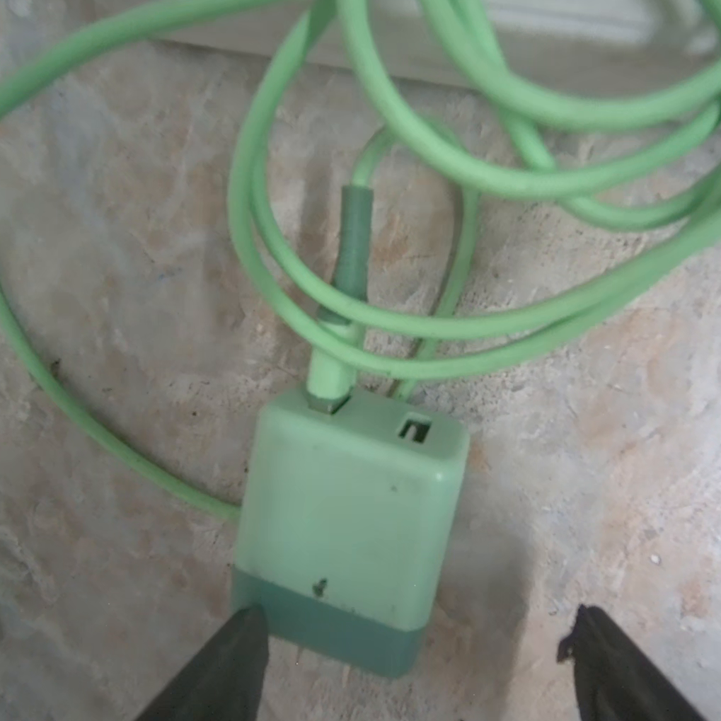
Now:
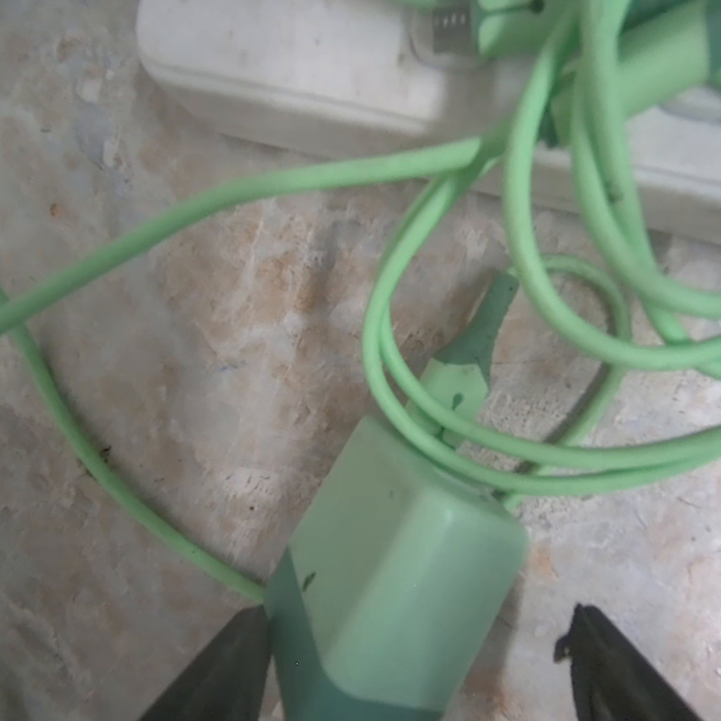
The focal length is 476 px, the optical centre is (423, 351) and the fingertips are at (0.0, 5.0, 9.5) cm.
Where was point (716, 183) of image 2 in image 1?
[603, 21]
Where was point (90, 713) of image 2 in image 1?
[56, 618]
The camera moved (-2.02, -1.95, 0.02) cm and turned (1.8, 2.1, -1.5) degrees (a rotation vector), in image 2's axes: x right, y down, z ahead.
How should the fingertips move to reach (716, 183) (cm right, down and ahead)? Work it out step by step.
Match in image 1: (603, 21)
Lens distortion: small
Without the rotation = (603, 21) rotated by (-1.8, -2.1, 1.5) degrees = (588, 51)
Disparity in y = 51 − 183 = -132 px
Pixels from centre = 51 − 351 = -300 px
Depth = (focal length × move down − pixels from centre × move ahead) / disparity = (476 × (-1.95) − (-300) × 0.02) / (-132) = (-928.2 − (-6)) / (-132) = -922.2 / (-132) = 7.0 cm
Right of the camera ≈ 4.3 cm
Down from the camera ≈ -2.3 cm
Offset = (right, down, depth) − fingertips = (4.3, -2.3, 7.0) − (0.0, 5.0, 9.5) = (4.3, -7.3, -2.5) cm
Would closing now pinch that exact spot? no
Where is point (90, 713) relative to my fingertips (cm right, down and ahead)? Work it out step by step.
Match in image 1: (56, 618)
Lens distortion: small
Without the rotation = (56, 618) rotated by (-1.8, -2.1, 1.5) degrees = (13, 636)
Disparity in x = 13 − 90 = -77 px
Pixels from centre = 13 − 423 = -410 px
Depth = (focal length × move right − pixels from centre × move ahead) / disparity = (476 × (-2.02) − (-410) × 0.02) / (-77) = (-961.52 − (-8.2)) / (-77) = -953.32 / (-77) = 12.4 cm
Right of the camera ≈ -8.7 cm
Down from the camera ≈ 8.8 cm
Offset = (right, down, depth) − fingertips = (-8.7, 8.8, 12.4) − (0.0, 5.0, 9.5) = (-8.7, 3.8, 2.9) cm
Would closing now pinch that exact spot? no
